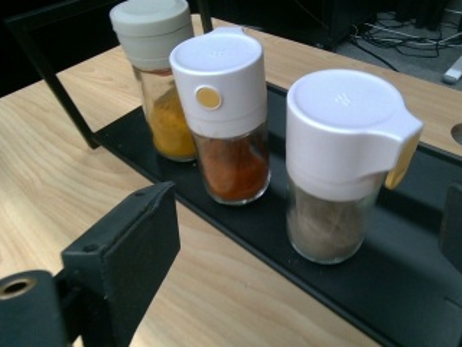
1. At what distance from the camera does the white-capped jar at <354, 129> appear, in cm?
Roughly 14.2 cm.
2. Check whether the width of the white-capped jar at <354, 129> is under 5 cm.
No
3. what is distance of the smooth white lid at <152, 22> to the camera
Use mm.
Maybe 216 mm.
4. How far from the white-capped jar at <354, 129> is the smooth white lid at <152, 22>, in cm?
Estimated: 16.5 cm.
